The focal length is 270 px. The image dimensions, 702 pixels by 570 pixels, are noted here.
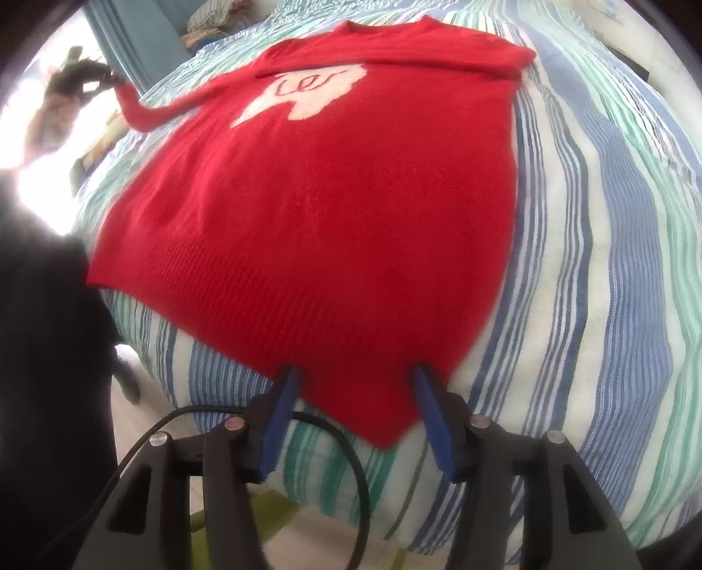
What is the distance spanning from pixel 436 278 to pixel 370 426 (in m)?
0.065

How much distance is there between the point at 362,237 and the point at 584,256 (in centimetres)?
10.2

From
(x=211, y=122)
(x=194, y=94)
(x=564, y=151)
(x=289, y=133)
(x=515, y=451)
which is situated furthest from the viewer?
(x=194, y=94)

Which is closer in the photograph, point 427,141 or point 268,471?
point 268,471

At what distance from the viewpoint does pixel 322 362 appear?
0.348 ft

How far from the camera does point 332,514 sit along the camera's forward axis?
3.85 inches

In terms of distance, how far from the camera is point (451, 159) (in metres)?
0.117

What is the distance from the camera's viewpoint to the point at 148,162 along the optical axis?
0.198m

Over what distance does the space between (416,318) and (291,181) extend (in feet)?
0.310

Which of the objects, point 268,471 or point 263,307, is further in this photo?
point 263,307

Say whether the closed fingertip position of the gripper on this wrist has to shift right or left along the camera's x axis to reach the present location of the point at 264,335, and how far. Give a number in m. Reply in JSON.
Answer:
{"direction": "left", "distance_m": 0.040}

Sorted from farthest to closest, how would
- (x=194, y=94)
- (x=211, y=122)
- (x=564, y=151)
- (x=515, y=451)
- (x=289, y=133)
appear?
(x=194, y=94), (x=211, y=122), (x=289, y=133), (x=564, y=151), (x=515, y=451)

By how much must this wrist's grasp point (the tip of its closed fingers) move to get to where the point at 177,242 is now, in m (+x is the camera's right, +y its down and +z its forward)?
(-0.105, -0.070, 0.002)

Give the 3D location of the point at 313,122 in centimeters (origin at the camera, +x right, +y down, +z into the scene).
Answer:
(-2.7, -11.5, 14.5)

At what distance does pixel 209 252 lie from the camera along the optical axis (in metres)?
0.123

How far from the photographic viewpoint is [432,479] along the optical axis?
8.8 centimetres

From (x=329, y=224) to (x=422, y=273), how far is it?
47 millimetres

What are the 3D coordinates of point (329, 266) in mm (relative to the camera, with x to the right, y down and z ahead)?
(-11, -14, 113)

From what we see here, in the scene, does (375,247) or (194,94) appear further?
(194,94)

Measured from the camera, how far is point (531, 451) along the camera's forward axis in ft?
0.197

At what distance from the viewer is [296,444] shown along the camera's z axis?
10.1 cm

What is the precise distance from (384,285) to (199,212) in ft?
0.390

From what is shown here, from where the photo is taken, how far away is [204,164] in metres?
0.163

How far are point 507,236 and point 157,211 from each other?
22.3 centimetres

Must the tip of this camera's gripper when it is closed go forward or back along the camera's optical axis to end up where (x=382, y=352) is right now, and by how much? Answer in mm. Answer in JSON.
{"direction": "back", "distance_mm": 26}

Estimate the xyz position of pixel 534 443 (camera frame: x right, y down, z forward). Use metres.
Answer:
(0.057, 0.045, 0.063)

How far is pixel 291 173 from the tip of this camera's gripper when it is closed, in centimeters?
11.1
